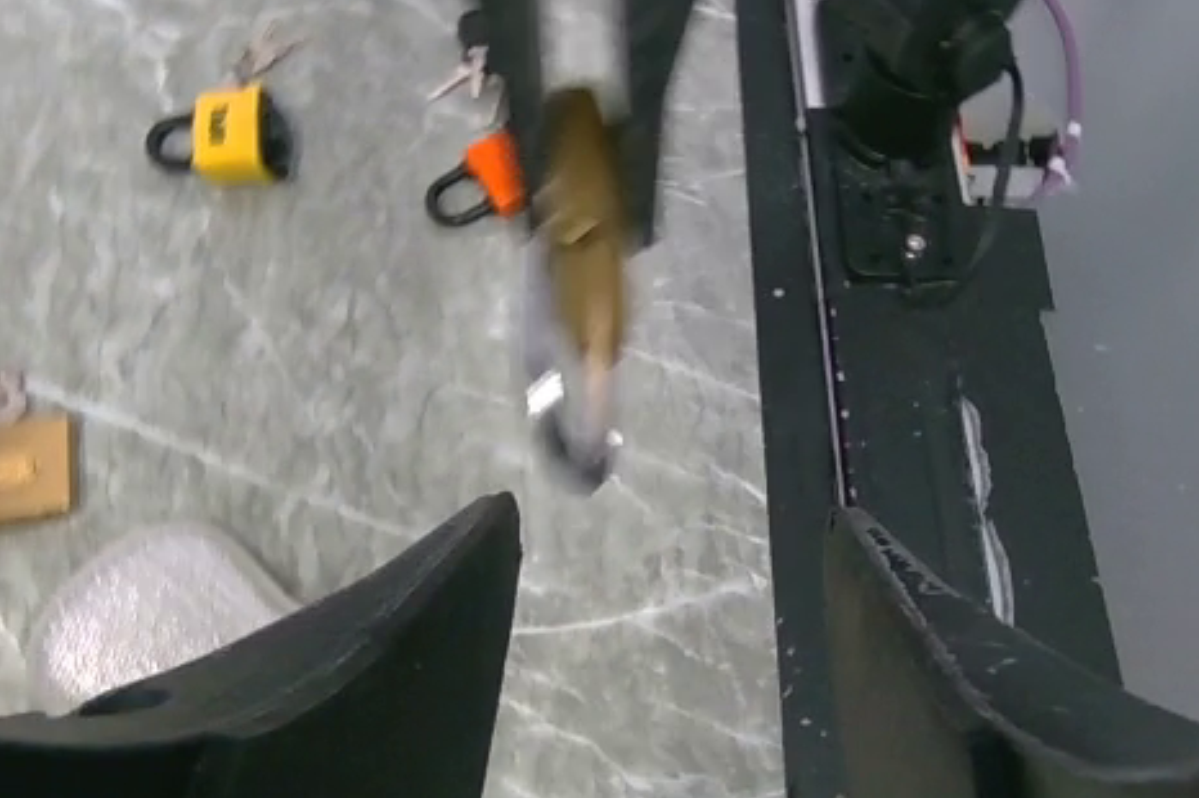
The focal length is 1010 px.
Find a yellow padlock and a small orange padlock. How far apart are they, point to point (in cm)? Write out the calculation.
Yellow padlock: at (237, 129), depth ≈ 50.1 cm
Small orange padlock: at (490, 163), depth ≈ 51.9 cm
Gap in the image plane ≈ 12.4 cm
Depth gap = 51.9 - 50.1 = 1.8 cm
Total distance = √(gap in the image plane² + depth gap²) = √(12.4² + 1.8²) = 12.5 cm
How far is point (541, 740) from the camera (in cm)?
42.0
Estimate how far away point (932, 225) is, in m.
0.543
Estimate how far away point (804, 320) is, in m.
0.530
